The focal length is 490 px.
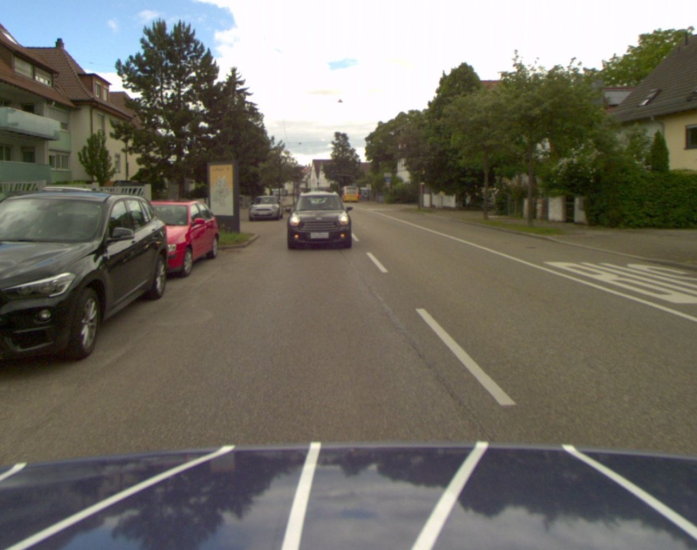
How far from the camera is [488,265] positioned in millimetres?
11749

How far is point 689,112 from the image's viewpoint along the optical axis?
25.8 metres

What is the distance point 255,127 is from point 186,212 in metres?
51.6

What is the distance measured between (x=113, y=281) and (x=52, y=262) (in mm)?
686

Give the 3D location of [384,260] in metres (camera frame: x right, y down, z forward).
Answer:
(0.80, -0.40, 12.31)

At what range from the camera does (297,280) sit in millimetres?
9390

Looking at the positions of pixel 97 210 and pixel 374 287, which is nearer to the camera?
pixel 97 210

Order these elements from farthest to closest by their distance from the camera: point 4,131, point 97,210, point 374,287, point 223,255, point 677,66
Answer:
point 677,66
point 4,131
point 223,255
point 374,287
point 97,210

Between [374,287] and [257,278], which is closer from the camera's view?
[374,287]

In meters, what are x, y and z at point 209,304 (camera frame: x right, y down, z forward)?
(-2.21, 0.42, 7.66)

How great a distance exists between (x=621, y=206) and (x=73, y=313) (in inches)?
764

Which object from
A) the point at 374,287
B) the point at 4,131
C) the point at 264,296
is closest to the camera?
the point at 264,296

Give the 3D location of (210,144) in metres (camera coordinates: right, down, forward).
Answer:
(-8.75, -8.12, 29.23)

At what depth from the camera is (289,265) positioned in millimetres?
11116

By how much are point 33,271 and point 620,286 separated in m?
9.40

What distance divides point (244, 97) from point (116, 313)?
57.2m

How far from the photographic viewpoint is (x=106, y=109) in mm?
34419

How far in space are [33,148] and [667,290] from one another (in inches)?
1296

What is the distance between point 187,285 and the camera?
9.11m

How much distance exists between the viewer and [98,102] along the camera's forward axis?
32275 millimetres

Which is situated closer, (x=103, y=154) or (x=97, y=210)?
(x=97, y=210)

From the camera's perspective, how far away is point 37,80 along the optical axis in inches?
1112

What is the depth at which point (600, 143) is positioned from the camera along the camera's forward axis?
702 inches
